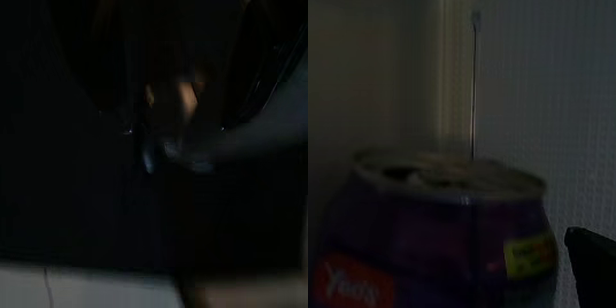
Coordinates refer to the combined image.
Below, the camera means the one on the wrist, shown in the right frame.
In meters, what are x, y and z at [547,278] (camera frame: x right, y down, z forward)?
(0.018, 0.027, 0.101)

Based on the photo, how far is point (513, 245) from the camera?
94mm

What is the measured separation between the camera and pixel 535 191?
0.377ft

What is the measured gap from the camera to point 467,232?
90mm

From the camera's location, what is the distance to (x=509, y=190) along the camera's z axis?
107 millimetres

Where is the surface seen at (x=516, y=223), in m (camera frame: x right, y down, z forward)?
(0.011, 0.015, 0.099)

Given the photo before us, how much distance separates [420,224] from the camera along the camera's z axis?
0.088 m

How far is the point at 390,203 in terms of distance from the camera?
90 millimetres

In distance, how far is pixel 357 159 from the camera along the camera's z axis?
0.326 feet

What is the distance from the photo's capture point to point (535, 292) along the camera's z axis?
0.319 feet

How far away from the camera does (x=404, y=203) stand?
90 millimetres
